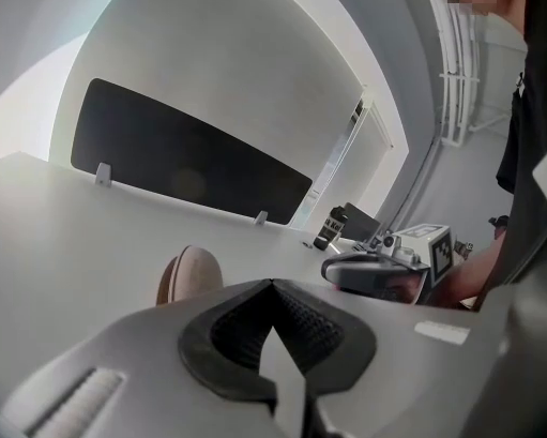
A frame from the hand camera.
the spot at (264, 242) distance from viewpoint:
53.1 cm
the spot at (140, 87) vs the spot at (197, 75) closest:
the spot at (140, 87)
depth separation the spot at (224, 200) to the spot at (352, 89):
26.5 cm
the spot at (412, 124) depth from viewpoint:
125.8 cm
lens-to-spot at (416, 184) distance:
220.5 cm
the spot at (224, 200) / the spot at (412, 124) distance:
208.1 cm
